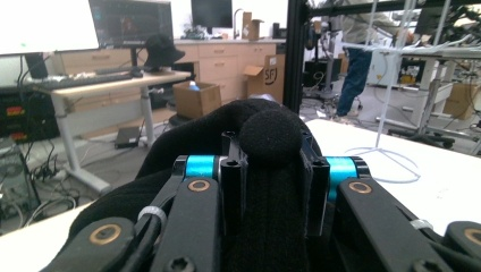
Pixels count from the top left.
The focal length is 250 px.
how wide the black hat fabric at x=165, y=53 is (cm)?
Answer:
19 cm
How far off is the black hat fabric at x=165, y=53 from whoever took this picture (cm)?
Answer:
148 cm
